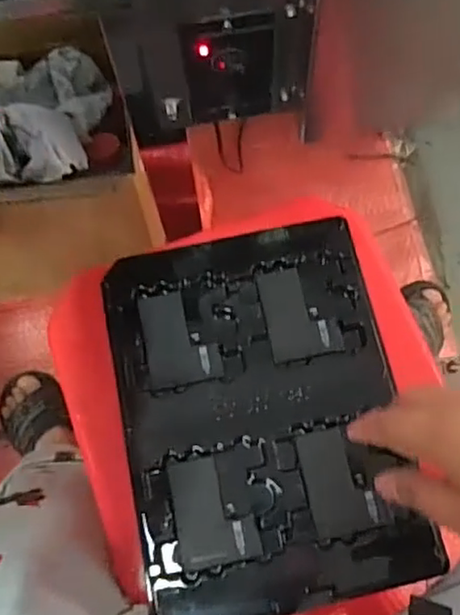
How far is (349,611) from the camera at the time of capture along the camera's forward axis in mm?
437

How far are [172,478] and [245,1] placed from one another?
0.332 m

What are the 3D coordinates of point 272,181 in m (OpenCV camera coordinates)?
(0.074, -0.217, 1.077)

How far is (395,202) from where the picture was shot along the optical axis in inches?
43.60

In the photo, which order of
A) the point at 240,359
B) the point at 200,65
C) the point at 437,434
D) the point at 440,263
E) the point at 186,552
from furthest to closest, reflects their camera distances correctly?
the point at 440,263 > the point at 240,359 > the point at 186,552 > the point at 200,65 > the point at 437,434

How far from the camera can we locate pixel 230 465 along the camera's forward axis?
1.570ft

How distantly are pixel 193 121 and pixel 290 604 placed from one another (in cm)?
35.9

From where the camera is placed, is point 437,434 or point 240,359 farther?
point 240,359

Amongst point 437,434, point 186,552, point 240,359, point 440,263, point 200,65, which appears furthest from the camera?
point 440,263

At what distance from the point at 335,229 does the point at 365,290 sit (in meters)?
0.060

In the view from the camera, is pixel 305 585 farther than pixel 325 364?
No

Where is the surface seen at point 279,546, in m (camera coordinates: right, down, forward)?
(0.037, 0.176, 0.462)

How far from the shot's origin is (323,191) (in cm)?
107.5

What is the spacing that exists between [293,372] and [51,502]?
0.879ft

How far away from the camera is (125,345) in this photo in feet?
1.692

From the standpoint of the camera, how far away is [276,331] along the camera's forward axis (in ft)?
1.682

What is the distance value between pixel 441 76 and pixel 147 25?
0.963 metres

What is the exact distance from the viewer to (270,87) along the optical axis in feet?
1.485

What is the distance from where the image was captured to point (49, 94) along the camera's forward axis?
893mm

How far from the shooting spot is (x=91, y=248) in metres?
1.019

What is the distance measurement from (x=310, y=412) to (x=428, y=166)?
0.821 metres

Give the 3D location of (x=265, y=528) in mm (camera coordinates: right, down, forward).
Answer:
(26, 164, 466)

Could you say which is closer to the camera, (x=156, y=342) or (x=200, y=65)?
(x=200, y=65)
